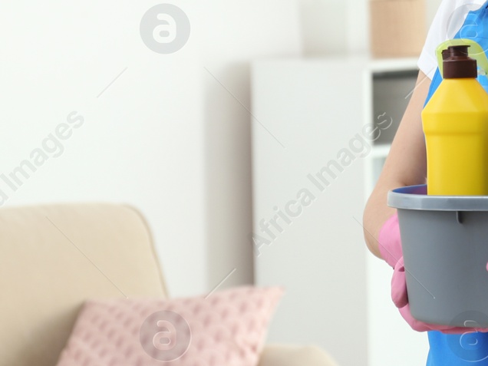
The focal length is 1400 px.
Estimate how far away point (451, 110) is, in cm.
148.5
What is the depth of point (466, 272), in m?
1.504
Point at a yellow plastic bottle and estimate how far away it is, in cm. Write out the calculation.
Position in the image: (460, 132)
Edge pixels: (458, 46), (463, 194)
Size in the image = √((463 − 458)² + (194 − 46)²) = 148 px
True size ≈ 15.8 cm
Distance from the camera = focal length × true size / size in the image = 1400 × 15.8 / 148 = 149.5 cm
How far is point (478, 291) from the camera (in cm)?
150.2
